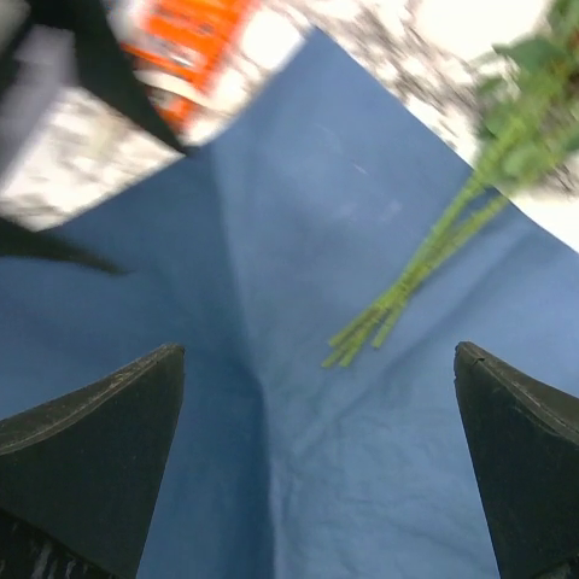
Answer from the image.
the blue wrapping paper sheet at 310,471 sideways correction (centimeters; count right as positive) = -1.6
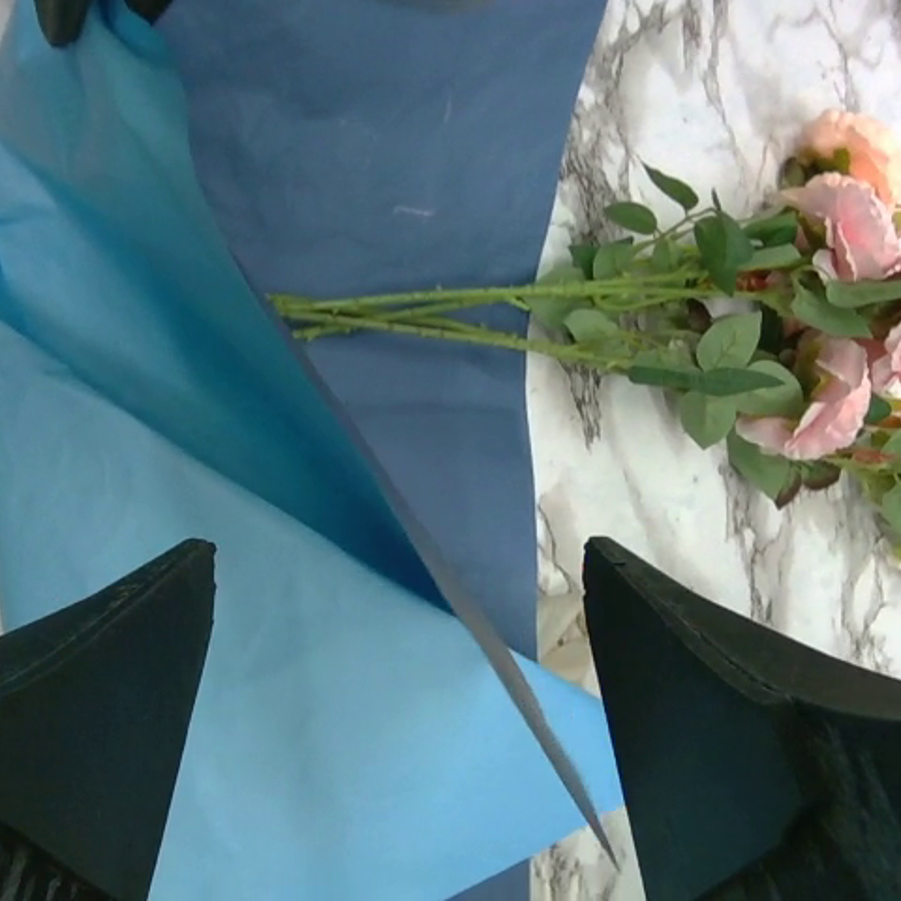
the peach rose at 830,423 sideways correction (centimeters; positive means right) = 22.8
